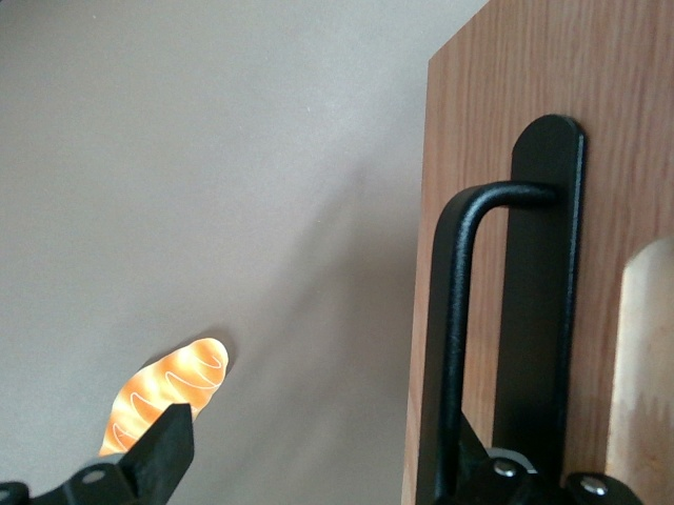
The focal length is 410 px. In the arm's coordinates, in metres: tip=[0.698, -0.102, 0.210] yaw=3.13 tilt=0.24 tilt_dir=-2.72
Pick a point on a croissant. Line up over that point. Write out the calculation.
Croissant: pixel (185, 376)
Where the gripper would land: (275, 301)
Gap right in the picture: about -0.074 m
Gap up in the picture: about -0.053 m
Picture right, in the arm's axes = (cos(yaw), sin(yaw)) = (cos(3.13), sin(3.13)) = (-1.000, 0.012)
Picture up, in the arm's axes = (-sin(yaw), cos(yaw)) = (-0.012, -1.000)
Move = gap right * picture right + gap up * picture up = -0.074 * (-1.000, 0.012) + (-0.053) * (-0.012, -1.000) = (0.075, 0.052) m
New position = tip + move = (0.698, -0.102) + (0.075, 0.052) = (0.773, -0.050) m
Distance to move = sqrt(0.075^2 + 0.052^2) = 0.091 m
Lined up before moving (within 0.02 m)? 0.091 >= 0.02, so no
